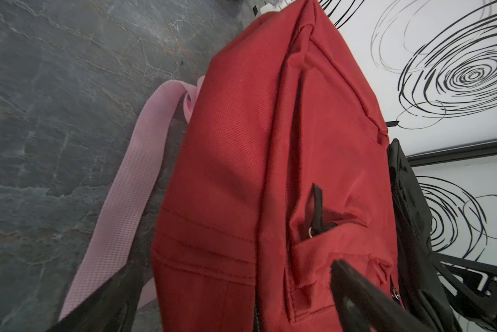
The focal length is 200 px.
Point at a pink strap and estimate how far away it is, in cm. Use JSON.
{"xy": [105, 259], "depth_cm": 11.9}
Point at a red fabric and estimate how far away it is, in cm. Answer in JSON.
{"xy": [287, 128], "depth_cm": 14.0}
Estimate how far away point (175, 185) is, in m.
0.107
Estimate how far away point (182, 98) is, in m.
0.177
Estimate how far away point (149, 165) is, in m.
0.144
